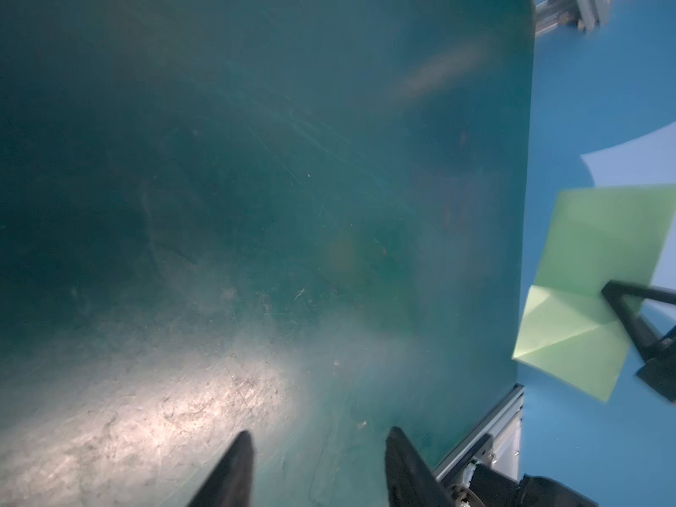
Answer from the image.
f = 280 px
The distance from the camera to pixel (127,200) is fourteen centimetres.
The distance from the camera to pixel (612,439) is fifty-five centimetres.
The distance from the camera to pixel (311,24) is twenty-two centimetres.
The distance from the camera to pixel (208,167) is seventeen centimetres.
